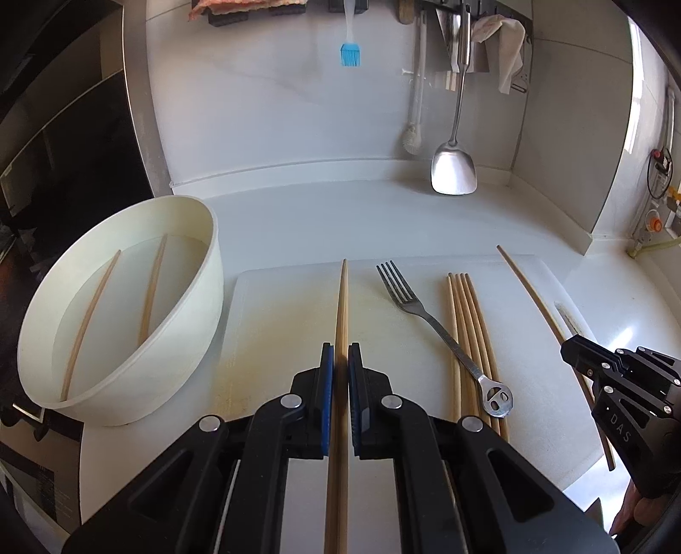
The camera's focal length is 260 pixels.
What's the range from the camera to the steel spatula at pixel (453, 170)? 392 millimetres
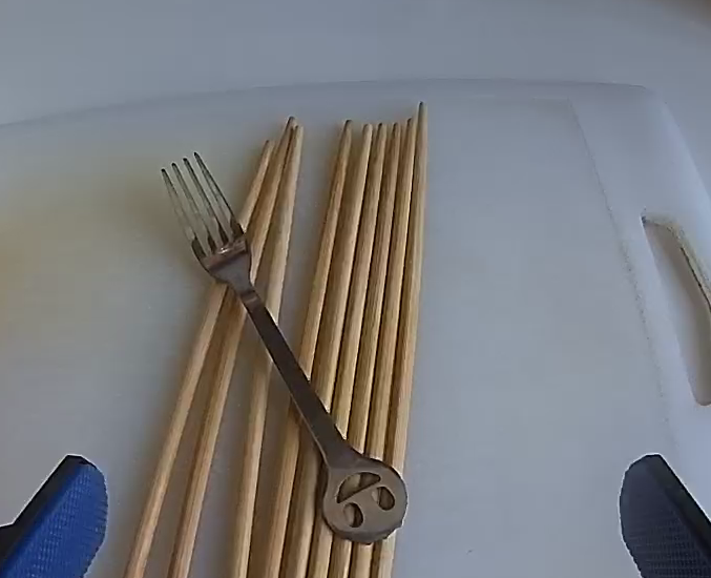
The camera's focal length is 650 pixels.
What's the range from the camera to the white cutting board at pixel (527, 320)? 259 millimetres
